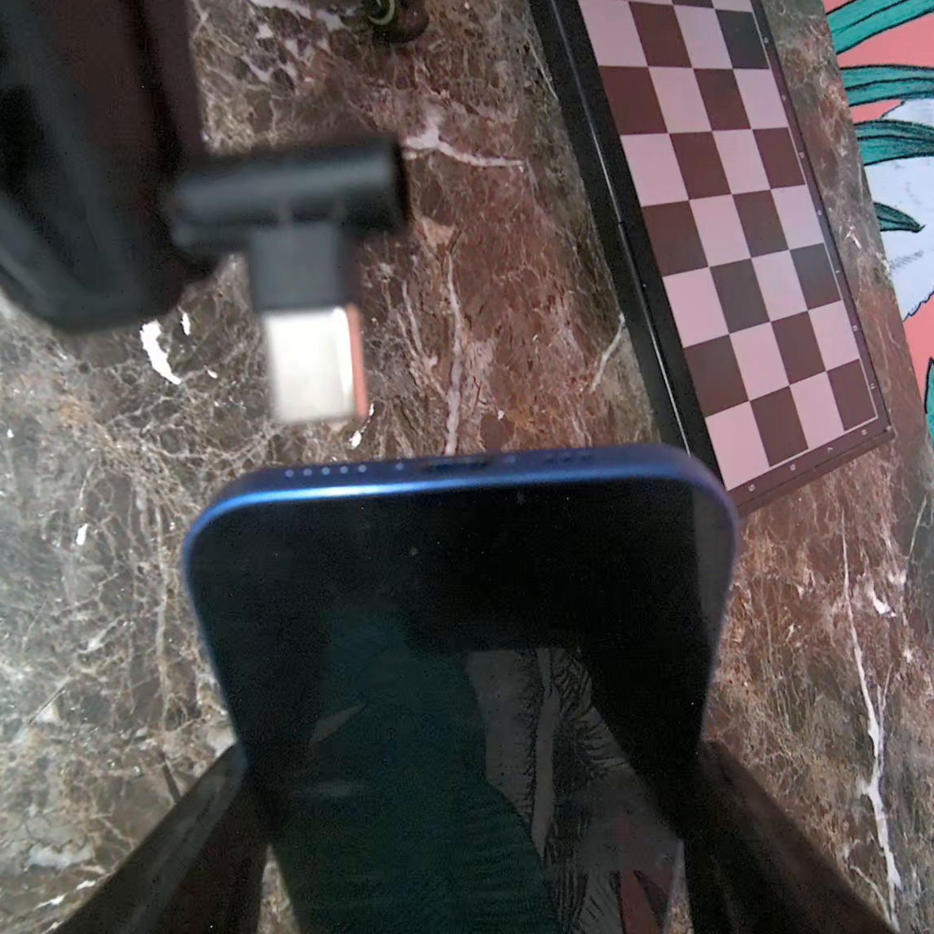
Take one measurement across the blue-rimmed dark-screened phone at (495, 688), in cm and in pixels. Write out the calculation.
True span ~ 6.7 cm
Edges: (222, 688), (706, 688)
Span in the image = 706 - 222 = 484 px
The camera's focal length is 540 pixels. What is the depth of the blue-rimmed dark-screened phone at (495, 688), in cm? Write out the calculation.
Distance from the camera = focal length * true span / span in the image = 540 * 6.7 / 484 = 7.5 cm
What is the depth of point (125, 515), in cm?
17.6
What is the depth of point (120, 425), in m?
0.178
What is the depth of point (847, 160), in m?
0.376
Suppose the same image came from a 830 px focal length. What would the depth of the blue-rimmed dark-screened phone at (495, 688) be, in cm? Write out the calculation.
Distance from the camera = focal length * true span / span in the image = 830 * 6.7 / 484 = 11.5 cm
